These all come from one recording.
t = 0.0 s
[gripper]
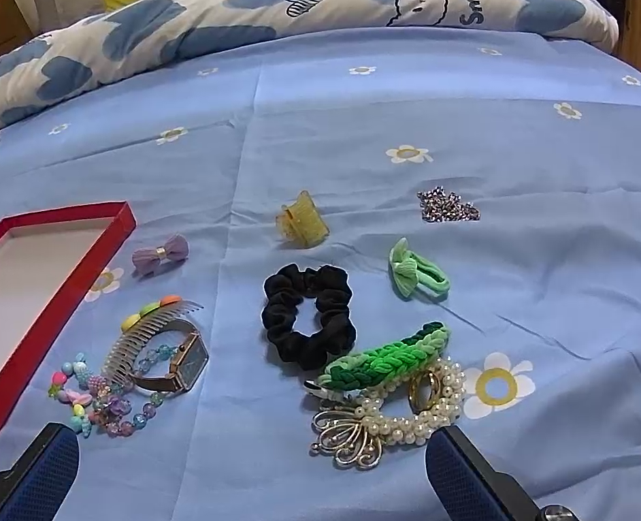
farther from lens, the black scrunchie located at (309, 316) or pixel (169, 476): The black scrunchie located at (309, 316)
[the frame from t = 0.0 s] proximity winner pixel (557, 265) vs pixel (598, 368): Pixel (598, 368)
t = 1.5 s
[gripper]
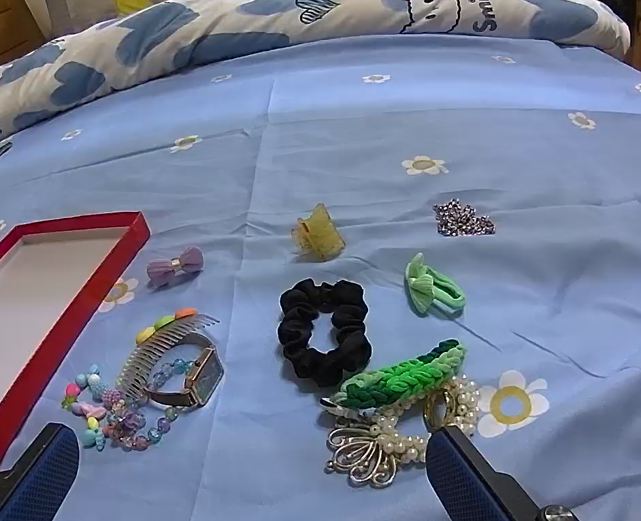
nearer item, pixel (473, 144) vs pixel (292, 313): Pixel (292, 313)
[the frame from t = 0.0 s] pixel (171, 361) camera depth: 0.241 metres
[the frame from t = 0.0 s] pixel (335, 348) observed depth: 0.241 metres
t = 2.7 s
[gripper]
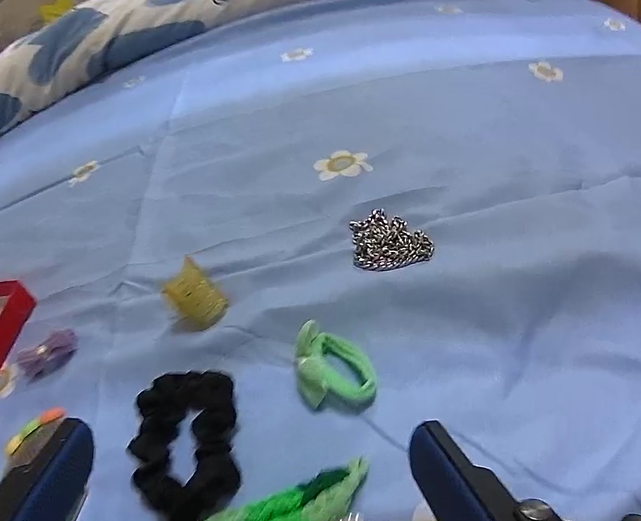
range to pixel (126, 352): 0.249 metres
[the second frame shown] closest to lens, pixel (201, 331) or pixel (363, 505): Pixel (363, 505)
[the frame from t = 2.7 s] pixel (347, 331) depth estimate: 0.230 metres
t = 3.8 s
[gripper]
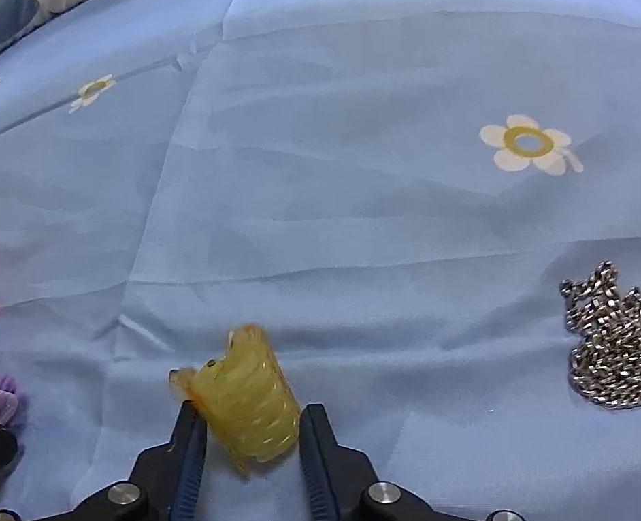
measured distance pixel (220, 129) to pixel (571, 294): 0.190 metres
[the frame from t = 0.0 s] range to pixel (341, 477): 0.191 metres
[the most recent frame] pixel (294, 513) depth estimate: 0.106 metres
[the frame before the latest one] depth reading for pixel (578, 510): 0.130 metres
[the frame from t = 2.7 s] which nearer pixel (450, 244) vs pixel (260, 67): Pixel (450, 244)
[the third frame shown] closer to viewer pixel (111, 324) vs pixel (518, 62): Pixel (111, 324)
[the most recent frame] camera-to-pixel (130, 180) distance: 0.215 metres
